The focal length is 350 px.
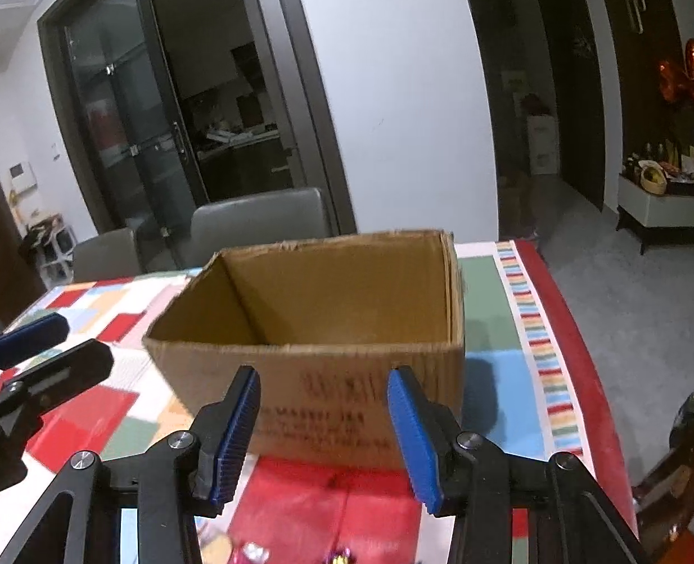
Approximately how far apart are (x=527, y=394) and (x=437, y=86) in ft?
3.736

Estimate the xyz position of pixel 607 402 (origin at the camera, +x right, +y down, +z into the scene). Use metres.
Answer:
(0.252, 0.114, 0.249)

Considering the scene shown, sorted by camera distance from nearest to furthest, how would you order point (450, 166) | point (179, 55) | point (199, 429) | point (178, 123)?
point (199, 429) < point (450, 166) < point (178, 123) < point (179, 55)

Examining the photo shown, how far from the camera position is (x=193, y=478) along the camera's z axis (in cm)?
6.7

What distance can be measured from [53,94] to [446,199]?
2.226 m

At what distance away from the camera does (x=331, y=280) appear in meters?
0.338

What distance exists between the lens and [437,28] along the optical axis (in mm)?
957

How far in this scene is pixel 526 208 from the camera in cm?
237.6

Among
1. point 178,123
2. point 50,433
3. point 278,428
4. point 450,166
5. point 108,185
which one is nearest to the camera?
point 278,428

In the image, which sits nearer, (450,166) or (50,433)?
(50,433)

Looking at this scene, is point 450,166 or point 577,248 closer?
point 450,166

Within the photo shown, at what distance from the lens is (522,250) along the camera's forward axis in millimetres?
518

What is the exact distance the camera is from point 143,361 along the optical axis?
1.519ft

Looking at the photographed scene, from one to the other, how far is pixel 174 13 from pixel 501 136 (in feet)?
12.059

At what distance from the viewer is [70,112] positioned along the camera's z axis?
4.504ft

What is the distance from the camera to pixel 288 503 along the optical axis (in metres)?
0.251

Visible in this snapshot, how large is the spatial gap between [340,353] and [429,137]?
1.203 metres

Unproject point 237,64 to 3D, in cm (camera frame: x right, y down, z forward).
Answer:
(-110.2, -227.2, 296.6)

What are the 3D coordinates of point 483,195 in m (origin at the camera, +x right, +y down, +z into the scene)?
(0.544, -0.338, 1.275)

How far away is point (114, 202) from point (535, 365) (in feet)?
7.282

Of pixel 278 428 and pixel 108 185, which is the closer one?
pixel 278 428

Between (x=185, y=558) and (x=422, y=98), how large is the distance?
132.7 centimetres

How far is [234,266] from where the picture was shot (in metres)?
0.353
